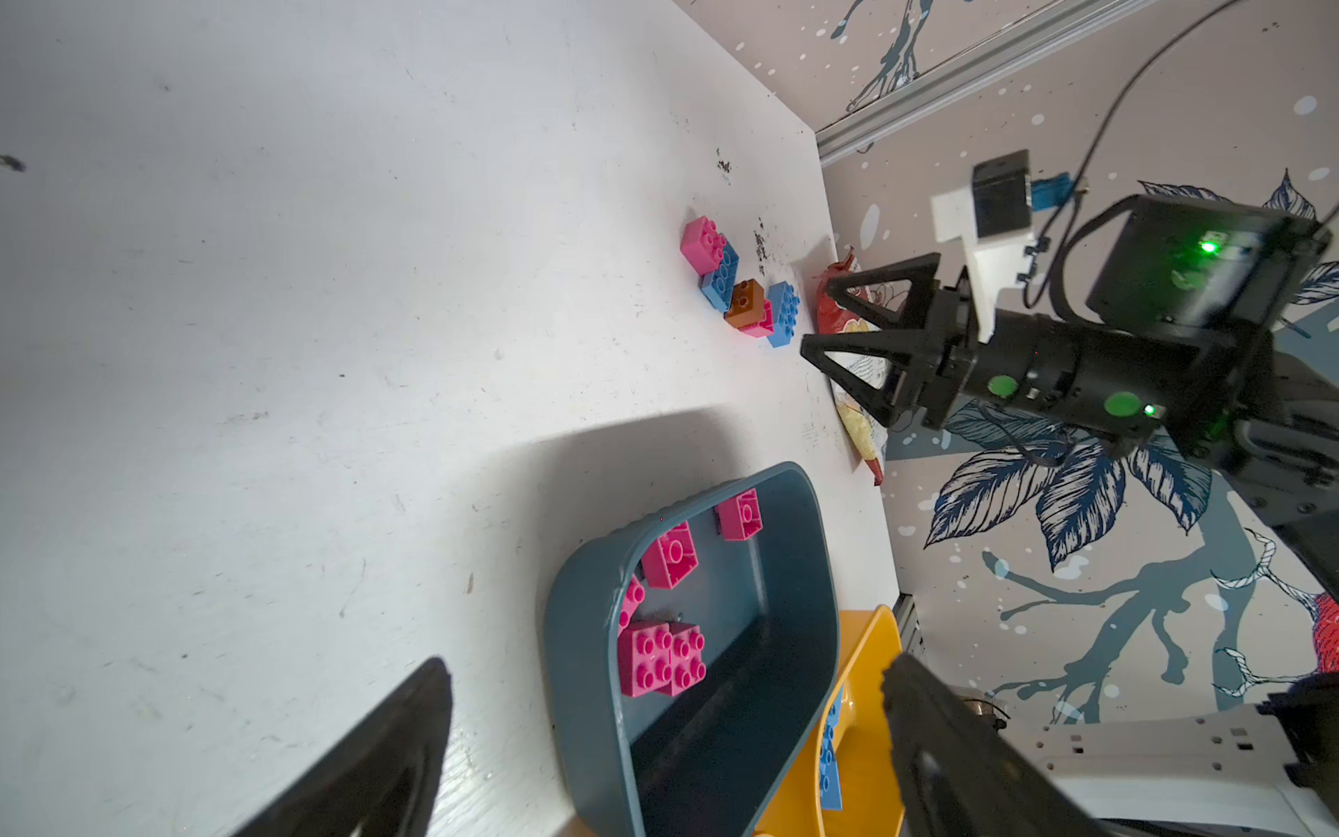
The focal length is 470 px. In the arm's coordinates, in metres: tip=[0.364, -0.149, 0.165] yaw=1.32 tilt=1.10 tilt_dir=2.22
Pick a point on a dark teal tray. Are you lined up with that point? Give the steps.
Dark teal tray: pixel (671, 765)
Going straight down, the gripper lands at: (367, 628)
Gap right in the picture ≈ 0.182 m
Gap up in the picture ≈ -0.089 m
Picture right, in the arm's axes = (cos(yaw), sin(yaw)) = (cos(1.32), sin(1.32)) = (0.248, 0.969)
Picture up, in the arm's axes = (-sin(yaw), cos(yaw)) = (-0.969, 0.248)
Move = gap right × picture right + gap up × picture up = 0.182 × (0.248, 0.969) + (-0.089) × (-0.969, 0.248) = (0.131, 0.154) m
Target = tip + move = (0.364, -0.149) + (0.131, 0.154) = (0.495, 0.005) m
Length of the move = √(0.131² + 0.154²) = 0.202 m
Lined up (within 0.02 m)? 0.202 ≥ 0.02, so no
